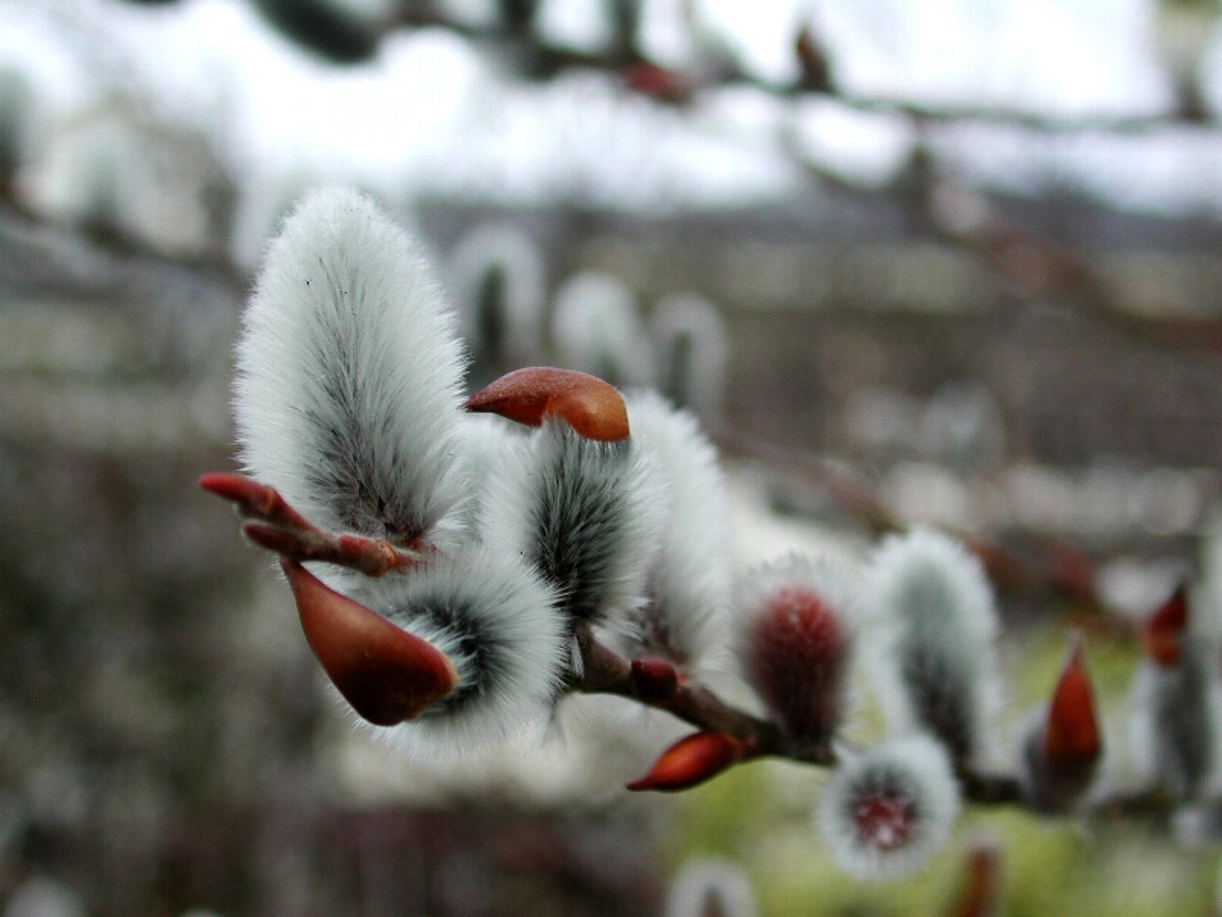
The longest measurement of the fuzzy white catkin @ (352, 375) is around 0.021 metres.
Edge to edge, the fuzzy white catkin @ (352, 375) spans 0.014 metres.
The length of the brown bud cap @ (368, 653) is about 0.011 metres.
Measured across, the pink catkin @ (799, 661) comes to 0.008 metres.
